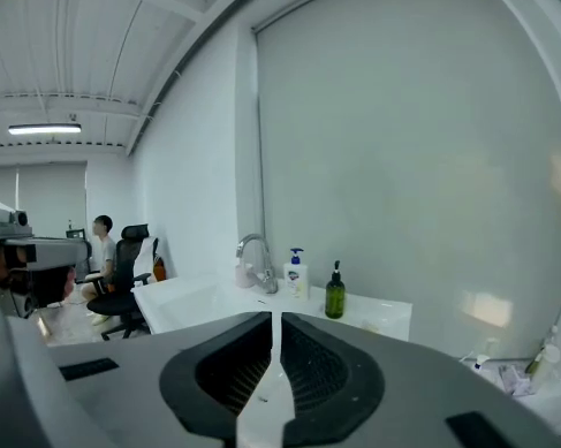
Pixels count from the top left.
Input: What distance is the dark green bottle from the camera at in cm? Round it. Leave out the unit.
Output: 52
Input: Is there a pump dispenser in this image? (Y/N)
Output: Y
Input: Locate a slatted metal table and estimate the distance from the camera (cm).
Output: slatted metal table not found
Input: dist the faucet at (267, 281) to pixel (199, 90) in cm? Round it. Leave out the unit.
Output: 152
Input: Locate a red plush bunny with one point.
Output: not in view
